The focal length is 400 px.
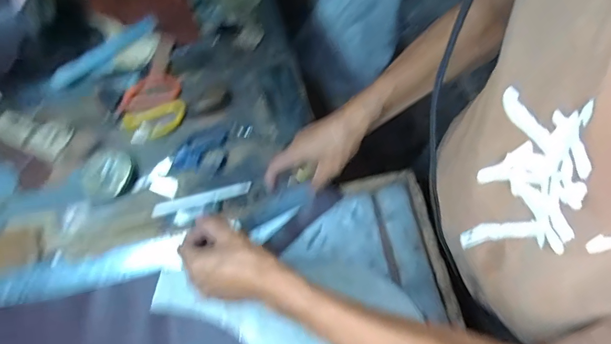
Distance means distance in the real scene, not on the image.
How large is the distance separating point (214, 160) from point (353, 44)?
656 millimetres

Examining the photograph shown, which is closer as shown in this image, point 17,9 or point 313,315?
point 313,315

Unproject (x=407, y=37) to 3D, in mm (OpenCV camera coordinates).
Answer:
(394, -518, 1527)

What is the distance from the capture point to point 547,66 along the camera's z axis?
0.284 meters

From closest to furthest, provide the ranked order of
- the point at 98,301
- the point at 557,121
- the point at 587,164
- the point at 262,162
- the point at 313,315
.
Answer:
the point at 587,164
the point at 557,121
the point at 313,315
the point at 98,301
the point at 262,162

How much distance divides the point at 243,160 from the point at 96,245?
9.33 inches

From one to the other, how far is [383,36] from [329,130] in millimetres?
738

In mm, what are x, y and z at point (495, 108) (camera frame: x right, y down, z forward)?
(171, -57, 357)

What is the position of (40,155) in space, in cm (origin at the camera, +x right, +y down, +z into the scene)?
(-41.2, -2.6, 61.5)

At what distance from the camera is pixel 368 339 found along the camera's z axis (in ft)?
1.148

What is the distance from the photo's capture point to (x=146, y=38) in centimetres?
70.8

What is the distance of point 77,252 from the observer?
21.42 inches

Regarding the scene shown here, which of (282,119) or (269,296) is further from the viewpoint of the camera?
(282,119)

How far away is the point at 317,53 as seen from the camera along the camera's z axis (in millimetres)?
1090

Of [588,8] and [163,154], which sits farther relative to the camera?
[163,154]

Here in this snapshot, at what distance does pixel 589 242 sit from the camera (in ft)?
0.852

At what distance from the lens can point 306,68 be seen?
3.640 ft

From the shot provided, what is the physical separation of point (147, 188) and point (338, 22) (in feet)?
2.281

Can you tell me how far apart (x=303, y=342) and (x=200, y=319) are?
0.133 meters

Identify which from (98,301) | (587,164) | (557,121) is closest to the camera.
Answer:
(587,164)

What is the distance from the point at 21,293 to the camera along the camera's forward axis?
0.513 m

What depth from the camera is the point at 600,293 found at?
255mm

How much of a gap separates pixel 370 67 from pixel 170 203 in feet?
2.628
